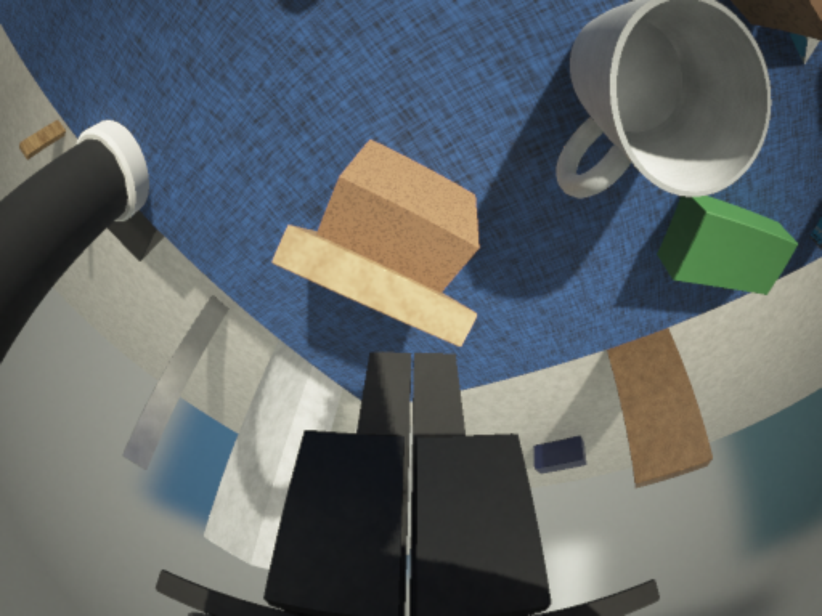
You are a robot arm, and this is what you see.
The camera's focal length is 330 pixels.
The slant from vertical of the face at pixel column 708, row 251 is 90 deg.
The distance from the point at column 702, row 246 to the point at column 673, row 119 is 7.8 cm.
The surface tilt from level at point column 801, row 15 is 90 deg.
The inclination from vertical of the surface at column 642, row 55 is 90 deg.
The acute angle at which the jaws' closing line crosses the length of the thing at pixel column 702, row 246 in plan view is 3 deg.
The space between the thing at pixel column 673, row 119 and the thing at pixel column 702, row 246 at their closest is 4.4 cm.
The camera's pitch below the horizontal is 44 deg.
